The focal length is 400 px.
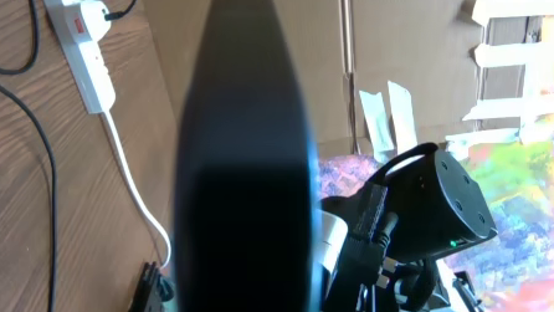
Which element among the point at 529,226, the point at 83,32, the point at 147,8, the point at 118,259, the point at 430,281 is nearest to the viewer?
the point at 430,281

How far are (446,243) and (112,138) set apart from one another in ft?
1.735

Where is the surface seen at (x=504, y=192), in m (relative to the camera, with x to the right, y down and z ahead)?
(0.621, 0.098, 1.148)

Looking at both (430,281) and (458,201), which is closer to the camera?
(458,201)

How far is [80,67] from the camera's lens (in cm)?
51.9

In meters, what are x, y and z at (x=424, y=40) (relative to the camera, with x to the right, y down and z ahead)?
(0.330, -0.262, 0.929)

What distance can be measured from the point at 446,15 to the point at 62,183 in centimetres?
83.8

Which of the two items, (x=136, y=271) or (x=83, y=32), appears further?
(x=136, y=271)

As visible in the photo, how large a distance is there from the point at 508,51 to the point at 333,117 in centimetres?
42.0

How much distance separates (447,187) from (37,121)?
16.60 inches

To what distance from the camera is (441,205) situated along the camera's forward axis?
0.764 feet

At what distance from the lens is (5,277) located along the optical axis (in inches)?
14.10

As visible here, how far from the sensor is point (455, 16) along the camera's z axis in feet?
2.974

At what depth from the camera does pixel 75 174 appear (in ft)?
1.641

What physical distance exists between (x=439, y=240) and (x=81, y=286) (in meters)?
0.428

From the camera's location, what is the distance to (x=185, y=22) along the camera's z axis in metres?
0.885

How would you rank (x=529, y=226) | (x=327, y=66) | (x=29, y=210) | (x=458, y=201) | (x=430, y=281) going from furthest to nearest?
(x=529, y=226), (x=327, y=66), (x=29, y=210), (x=430, y=281), (x=458, y=201)

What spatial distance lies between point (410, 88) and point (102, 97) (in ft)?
2.348

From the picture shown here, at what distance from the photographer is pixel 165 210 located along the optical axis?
830 millimetres

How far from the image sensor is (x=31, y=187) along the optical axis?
410 mm

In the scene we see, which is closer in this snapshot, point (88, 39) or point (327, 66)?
point (88, 39)

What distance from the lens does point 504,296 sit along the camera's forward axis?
1347 millimetres

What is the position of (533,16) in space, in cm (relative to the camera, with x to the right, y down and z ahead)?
(56.2, -30.7, 91.6)
